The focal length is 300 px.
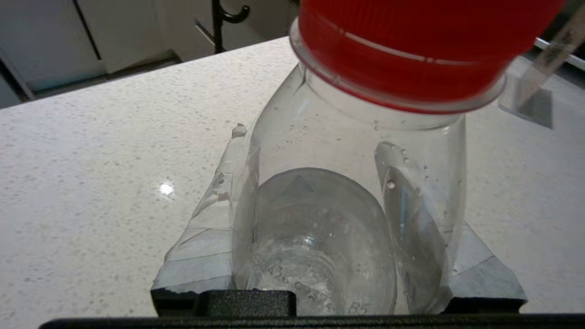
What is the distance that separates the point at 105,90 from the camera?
0.311m

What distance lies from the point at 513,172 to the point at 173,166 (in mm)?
339

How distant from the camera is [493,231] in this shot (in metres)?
0.259

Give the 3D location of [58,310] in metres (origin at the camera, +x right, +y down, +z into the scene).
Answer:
(-0.147, 0.089, 0.183)

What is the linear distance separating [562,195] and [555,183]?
0.014 meters

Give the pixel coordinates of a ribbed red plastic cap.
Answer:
(411, 45)

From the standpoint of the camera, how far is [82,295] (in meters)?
0.190

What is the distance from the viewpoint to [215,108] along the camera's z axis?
1.024 ft

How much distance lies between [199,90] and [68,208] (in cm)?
16.9

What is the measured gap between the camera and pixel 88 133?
0.271m

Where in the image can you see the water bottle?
[347,205]

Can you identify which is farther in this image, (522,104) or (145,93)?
(522,104)

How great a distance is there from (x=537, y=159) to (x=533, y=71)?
0.503ft

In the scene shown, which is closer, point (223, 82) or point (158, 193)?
point (158, 193)

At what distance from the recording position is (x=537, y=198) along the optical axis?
288mm

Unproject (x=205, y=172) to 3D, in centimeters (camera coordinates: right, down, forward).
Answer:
(-7.8, 0.4, 26.1)

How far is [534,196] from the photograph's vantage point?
290mm

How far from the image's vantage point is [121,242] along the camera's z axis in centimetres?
21.3

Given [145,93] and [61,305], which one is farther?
[145,93]
